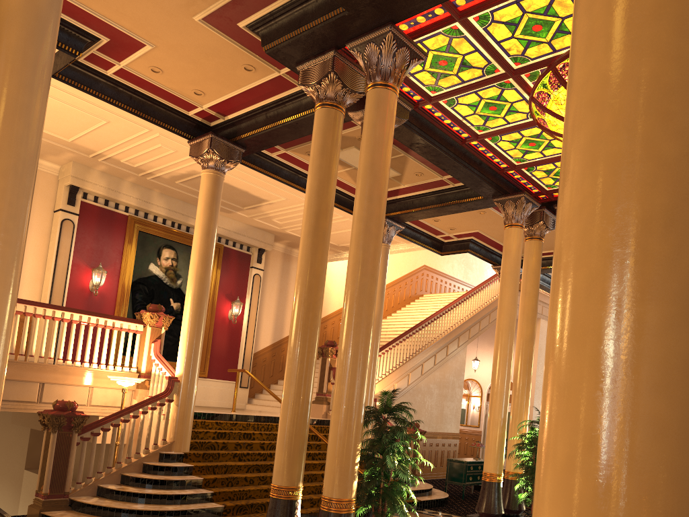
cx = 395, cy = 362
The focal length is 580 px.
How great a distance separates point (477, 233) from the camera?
45.8 feet

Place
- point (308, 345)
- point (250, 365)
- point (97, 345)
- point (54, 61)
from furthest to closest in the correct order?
1. point (250, 365)
2. point (97, 345)
3. point (54, 61)
4. point (308, 345)

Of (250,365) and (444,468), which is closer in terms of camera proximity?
(250,365)

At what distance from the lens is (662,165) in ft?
3.21

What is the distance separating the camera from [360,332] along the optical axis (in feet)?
20.2

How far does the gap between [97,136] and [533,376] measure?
16045 mm

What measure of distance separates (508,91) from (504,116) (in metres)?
0.66

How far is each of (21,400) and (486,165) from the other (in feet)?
26.5

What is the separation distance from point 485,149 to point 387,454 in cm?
558

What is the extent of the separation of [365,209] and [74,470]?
843 cm

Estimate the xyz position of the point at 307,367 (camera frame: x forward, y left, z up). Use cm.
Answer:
(667, 94, -6)

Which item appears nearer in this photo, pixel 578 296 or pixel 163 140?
pixel 578 296

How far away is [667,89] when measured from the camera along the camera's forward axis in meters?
0.99

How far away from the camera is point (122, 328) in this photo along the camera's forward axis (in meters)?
9.58

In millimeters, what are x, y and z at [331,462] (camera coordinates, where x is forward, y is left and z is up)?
(6068, 600, -1030)

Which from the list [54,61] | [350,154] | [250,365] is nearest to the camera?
[54,61]

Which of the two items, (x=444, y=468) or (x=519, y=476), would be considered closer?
(x=519, y=476)

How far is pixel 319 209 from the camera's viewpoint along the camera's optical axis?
6780mm

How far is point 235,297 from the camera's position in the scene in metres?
15.5

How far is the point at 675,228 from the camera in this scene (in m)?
0.97

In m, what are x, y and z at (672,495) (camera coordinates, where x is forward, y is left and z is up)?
(0.93, -0.45, -0.21)

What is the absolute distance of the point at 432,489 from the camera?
1228cm

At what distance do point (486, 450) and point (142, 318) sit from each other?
6399 mm
